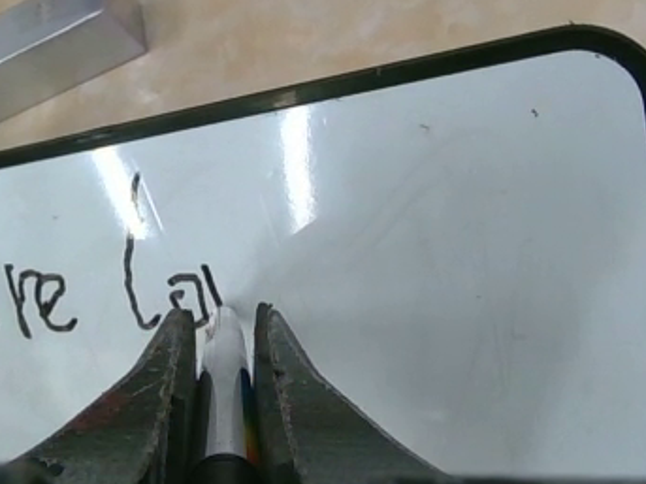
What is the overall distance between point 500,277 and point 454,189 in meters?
0.026

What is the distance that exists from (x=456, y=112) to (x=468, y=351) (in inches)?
2.50

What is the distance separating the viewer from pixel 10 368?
0.252m

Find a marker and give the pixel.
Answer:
[223, 390]

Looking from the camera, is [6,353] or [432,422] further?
[6,353]

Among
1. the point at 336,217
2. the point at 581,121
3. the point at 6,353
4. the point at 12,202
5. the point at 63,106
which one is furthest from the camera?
the point at 63,106

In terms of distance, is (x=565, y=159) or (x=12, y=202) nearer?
(x=565, y=159)

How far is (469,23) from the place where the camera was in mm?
352

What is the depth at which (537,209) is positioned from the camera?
0.184 m

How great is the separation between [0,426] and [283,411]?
0.210 meters

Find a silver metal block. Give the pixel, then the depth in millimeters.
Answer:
[16, 53], 398 millimeters

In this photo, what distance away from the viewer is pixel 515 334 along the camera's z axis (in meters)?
0.196

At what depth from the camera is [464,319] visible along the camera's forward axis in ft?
0.650

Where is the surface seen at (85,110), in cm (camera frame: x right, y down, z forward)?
(-14.0, -7.8, 42.3)

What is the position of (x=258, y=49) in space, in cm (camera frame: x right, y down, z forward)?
(-3.5, -10.3, 39.2)

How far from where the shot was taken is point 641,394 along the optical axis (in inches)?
7.55

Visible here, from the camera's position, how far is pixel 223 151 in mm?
205

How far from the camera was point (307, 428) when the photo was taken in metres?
0.088

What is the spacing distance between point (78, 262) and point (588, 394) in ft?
0.499
